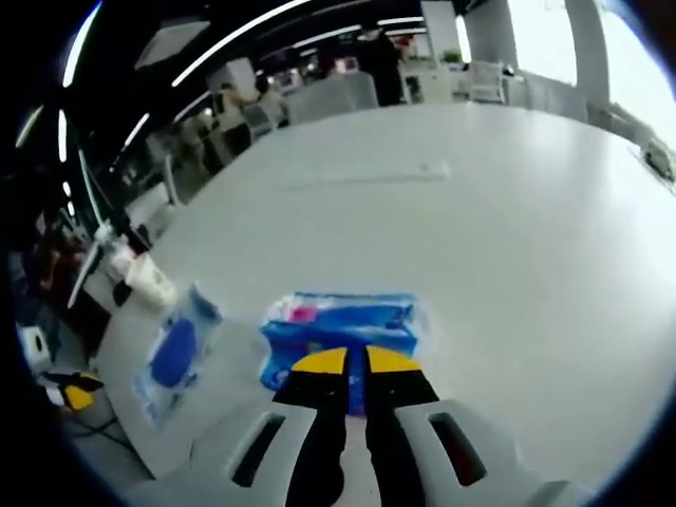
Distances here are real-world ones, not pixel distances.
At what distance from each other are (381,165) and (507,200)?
234mm

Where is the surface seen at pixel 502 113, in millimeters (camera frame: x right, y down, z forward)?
(531, -464, 533)

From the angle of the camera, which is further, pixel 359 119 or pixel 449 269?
pixel 359 119

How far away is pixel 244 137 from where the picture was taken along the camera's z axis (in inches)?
110.23

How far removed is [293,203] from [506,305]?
35.2cm

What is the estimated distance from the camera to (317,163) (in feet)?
1.595

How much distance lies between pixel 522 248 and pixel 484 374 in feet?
0.492

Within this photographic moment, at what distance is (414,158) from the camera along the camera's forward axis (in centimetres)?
39.0

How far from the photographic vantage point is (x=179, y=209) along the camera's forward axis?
47.42 inches

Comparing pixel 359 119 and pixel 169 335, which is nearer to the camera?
pixel 169 335

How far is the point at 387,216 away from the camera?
0.968 feet

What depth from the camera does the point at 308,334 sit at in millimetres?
172

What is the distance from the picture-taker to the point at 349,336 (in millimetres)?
166

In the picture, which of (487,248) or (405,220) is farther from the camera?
(405,220)

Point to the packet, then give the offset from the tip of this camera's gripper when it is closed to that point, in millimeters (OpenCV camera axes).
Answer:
(343, 325), offset (-15, 8, 48)

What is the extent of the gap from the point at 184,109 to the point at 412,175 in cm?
486.3

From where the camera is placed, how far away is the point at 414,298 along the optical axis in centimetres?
20.1

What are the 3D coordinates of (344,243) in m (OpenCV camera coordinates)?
(-0.004, -0.006, 0.278)
